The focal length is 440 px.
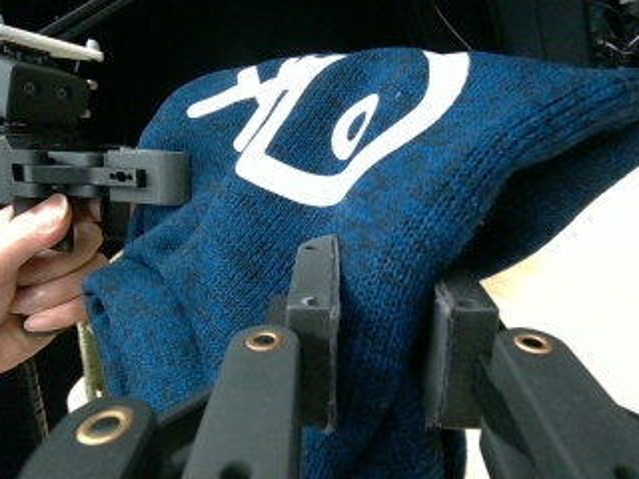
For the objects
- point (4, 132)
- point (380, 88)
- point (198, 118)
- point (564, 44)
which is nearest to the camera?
point (380, 88)

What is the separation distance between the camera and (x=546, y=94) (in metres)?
0.082

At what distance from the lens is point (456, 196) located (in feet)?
0.265

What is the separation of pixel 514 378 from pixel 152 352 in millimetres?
127

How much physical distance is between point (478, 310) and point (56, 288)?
0.241m

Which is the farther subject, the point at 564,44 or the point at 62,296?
the point at 564,44

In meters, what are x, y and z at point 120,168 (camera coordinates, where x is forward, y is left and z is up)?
(0.195, 0.088, 0.032)

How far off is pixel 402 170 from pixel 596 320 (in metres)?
0.278

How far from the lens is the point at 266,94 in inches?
7.03

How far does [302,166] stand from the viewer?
14.3cm

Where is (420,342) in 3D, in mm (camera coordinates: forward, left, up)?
(87, -20, -21)

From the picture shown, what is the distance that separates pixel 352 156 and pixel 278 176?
0.032m

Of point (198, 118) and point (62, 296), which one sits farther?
point (62, 296)

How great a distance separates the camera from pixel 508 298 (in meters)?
0.344

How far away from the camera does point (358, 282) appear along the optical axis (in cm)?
8.7

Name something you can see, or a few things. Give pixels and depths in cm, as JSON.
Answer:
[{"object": "fabric", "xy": [406, 180], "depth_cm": 9.1}]

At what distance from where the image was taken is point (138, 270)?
0.188 meters

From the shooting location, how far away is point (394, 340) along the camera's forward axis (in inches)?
3.26
